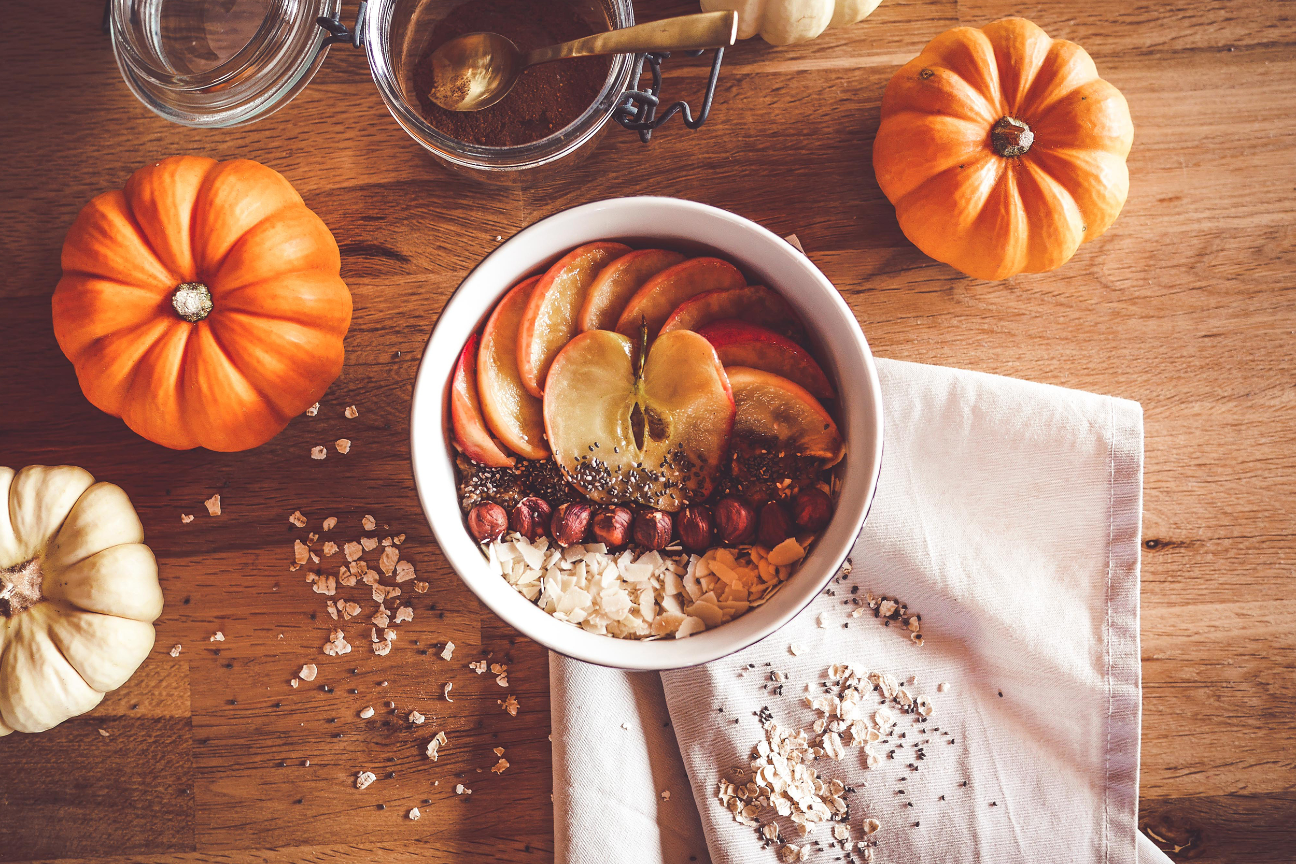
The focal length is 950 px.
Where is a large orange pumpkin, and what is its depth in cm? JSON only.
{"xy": [201, 302], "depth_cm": 32.8}
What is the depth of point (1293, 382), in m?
0.38
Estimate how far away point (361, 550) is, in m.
0.37
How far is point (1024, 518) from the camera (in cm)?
36.8
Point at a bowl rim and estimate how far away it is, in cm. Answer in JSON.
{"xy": [460, 538], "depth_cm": 32.2}
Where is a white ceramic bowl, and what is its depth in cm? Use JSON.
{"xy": [690, 240], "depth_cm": 33.4}
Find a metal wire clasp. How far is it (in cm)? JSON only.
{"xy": [649, 100], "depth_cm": 32.2}
